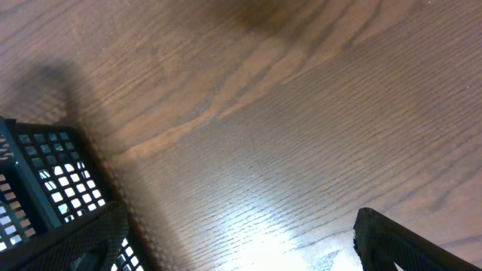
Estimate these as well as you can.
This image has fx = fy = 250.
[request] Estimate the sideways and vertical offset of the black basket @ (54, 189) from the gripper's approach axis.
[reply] It's 0.168 metres to the left and 0.066 metres down.
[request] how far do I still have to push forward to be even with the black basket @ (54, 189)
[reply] 0.107 metres.
